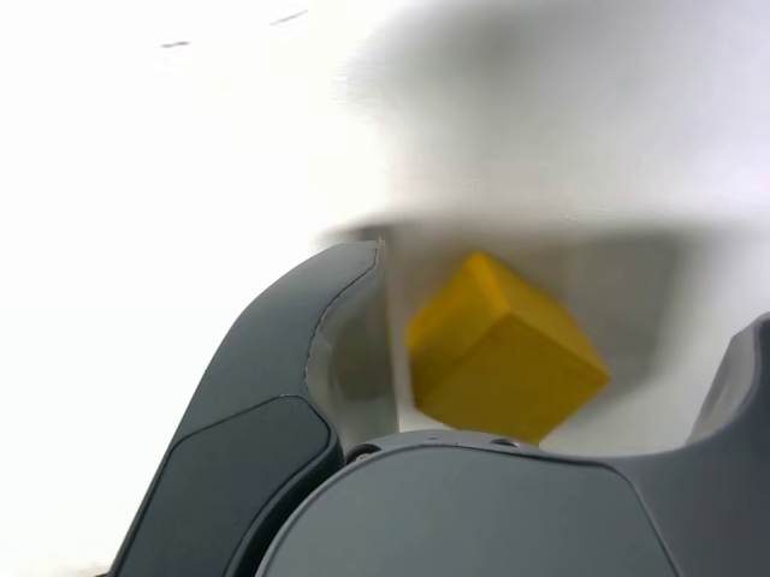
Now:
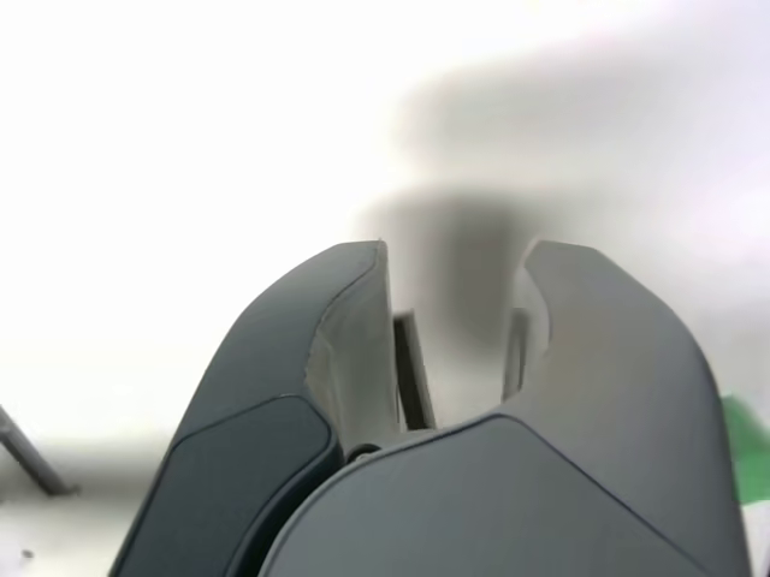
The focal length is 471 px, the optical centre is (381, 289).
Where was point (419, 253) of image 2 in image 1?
hidden
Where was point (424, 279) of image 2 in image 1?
hidden
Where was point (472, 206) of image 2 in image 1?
hidden
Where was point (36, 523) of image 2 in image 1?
out of view
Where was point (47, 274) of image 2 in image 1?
out of view
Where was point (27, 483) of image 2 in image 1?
out of view
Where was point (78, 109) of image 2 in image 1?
out of view
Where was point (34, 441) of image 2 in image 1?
out of view
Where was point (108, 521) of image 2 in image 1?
out of view
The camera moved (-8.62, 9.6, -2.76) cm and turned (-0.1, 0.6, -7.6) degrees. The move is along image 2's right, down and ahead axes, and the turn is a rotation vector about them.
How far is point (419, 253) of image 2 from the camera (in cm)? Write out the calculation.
Same point in image 1: hidden, so can't triangulate
Depth ≈ 23.3 cm
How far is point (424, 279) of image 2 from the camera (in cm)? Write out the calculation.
Same point in image 1: hidden, so can't triangulate
Depth ≈ 24.1 cm
